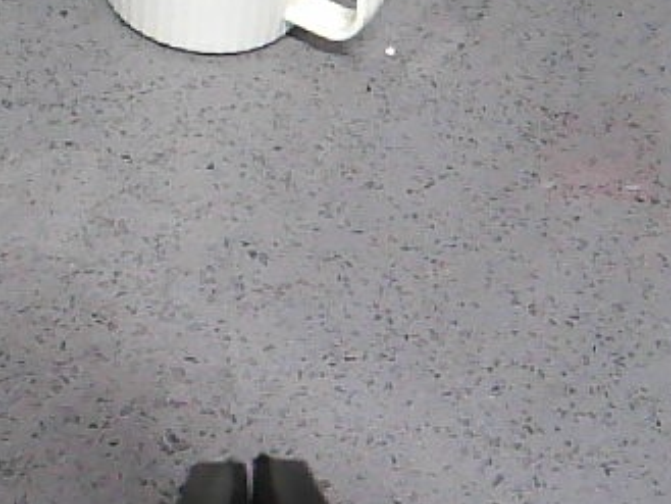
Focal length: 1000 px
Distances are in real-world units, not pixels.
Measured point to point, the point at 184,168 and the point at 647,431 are 15.8 centimetres apart.
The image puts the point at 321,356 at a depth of 27.9 centimetres.
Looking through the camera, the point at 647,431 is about 28.4 centimetres away.
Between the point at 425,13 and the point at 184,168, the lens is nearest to the point at 184,168.
